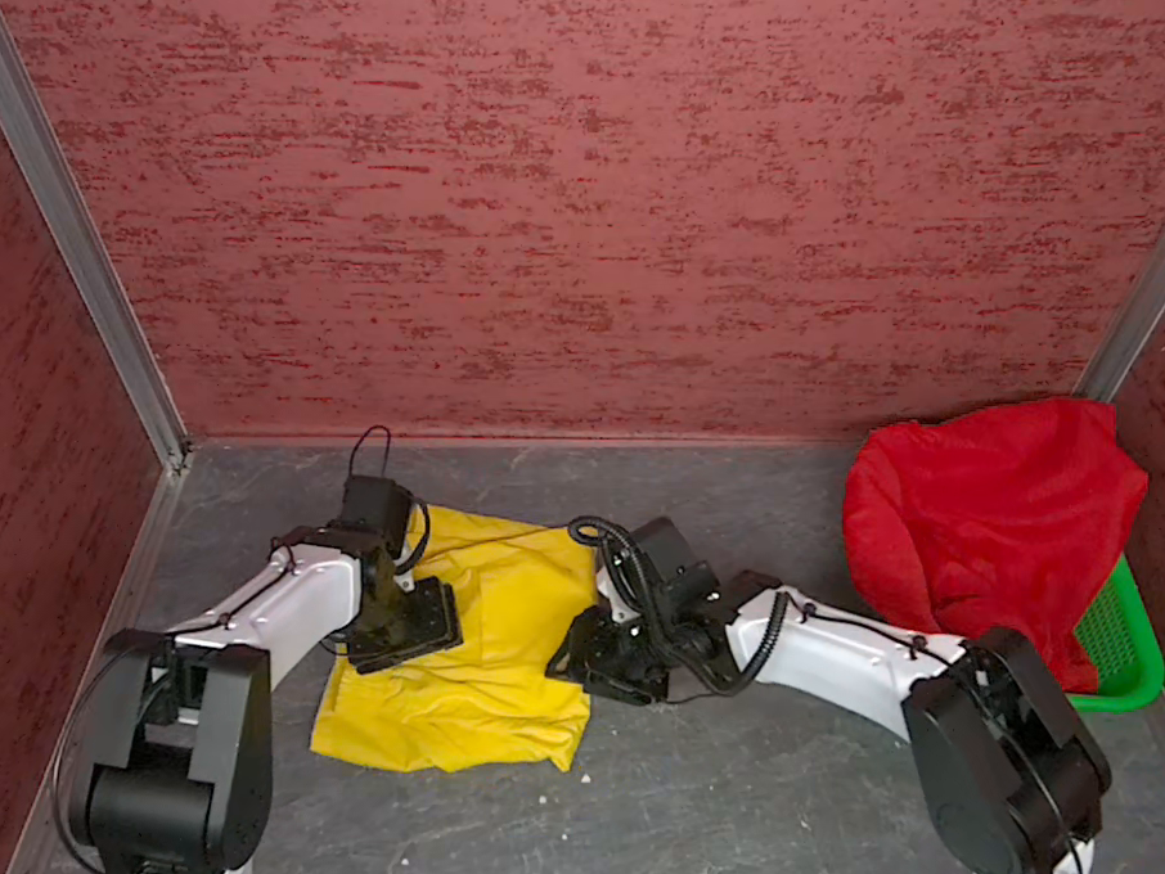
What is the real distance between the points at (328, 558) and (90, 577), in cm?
54.4
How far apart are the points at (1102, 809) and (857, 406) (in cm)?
73.9
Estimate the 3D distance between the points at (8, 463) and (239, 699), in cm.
57.8
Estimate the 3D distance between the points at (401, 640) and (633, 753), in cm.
26.9
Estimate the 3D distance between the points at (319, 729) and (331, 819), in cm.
9.1
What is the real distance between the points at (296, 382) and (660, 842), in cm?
72.9
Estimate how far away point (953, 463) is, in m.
1.108
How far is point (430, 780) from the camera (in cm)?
93.5
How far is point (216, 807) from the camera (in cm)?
50.9
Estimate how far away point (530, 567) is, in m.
1.047
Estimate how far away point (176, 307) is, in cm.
110.8
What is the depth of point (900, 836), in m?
0.906
